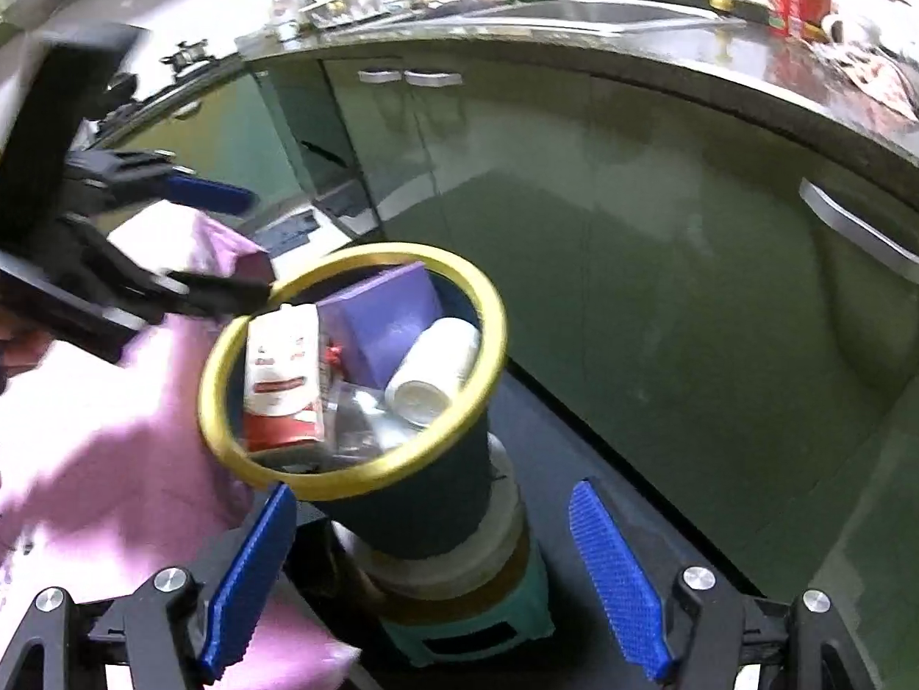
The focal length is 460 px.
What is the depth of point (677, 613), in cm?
6.2
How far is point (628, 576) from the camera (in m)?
0.072
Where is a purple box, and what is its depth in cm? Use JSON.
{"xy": [372, 318], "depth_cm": 32.5}
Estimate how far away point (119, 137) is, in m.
1.315
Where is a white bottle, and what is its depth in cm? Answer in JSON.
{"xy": [282, 9], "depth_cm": 167.7}
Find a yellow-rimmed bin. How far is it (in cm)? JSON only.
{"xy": [433, 488], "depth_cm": 33.6}
